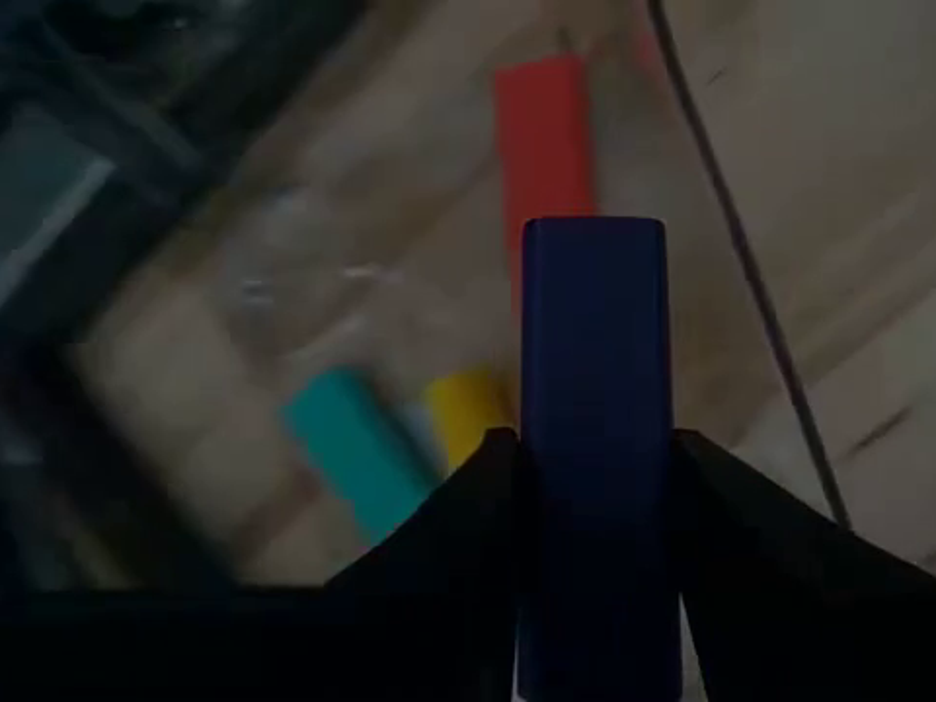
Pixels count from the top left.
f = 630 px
Compared with the teal bar located at (351, 449), the red bar located at (546, 135) sits to the right in the photo.
In the camera's frame, moving the yellow bar located at (468, 414) to where the teal bar located at (351, 449) is takes 3.9 cm left, 1.3 cm down and 1.7 cm forward.
best vertical move in the frame to get closer to the long dark blue bar located at (589, 390): up
depth from camera, the long dark blue bar located at (589, 390) vs the teal bar located at (351, 449): closer
Since the long dark blue bar located at (589, 390) won't move, the teal bar located at (351, 449) must go to the right in the image to meet it.
